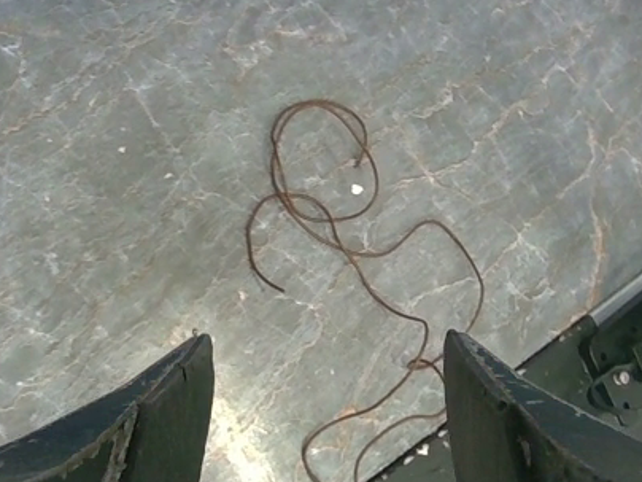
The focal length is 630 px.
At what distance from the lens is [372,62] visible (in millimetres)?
401

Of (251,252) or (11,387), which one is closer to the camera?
(11,387)

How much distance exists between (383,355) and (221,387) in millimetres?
99

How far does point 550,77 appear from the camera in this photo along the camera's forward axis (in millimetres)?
475

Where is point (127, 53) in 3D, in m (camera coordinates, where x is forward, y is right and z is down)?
(0.332, -0.101, -0.098)

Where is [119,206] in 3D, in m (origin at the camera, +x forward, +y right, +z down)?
(0.314, -0.100, -0.017)

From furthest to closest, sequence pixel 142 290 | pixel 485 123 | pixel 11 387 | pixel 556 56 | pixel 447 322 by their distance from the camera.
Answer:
pixel 556 56, pixel 485 123, pixel 447 322, pixel 142 290, pixel 11 387

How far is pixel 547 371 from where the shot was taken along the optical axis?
16.23 inches

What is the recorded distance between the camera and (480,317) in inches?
15.68

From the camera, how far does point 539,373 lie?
409 mm

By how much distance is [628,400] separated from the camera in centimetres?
42.7

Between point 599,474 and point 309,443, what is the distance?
0.278m

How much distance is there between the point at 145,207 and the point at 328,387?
0.449ft

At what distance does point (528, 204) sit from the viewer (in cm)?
43.8

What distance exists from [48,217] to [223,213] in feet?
0.282

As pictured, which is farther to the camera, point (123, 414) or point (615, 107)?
point (615, 107)

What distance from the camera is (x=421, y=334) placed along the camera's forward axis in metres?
0.376

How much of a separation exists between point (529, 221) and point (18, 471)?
408 mm

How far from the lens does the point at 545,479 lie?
75 mm

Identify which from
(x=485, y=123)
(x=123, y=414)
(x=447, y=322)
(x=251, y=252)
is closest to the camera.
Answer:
(x=123, y=414)

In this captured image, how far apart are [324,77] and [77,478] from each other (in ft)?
1.113

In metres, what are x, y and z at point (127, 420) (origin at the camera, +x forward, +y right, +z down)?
(0.092, -0.029, 0.027)

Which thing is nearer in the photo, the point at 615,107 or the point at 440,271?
the point at 440,271
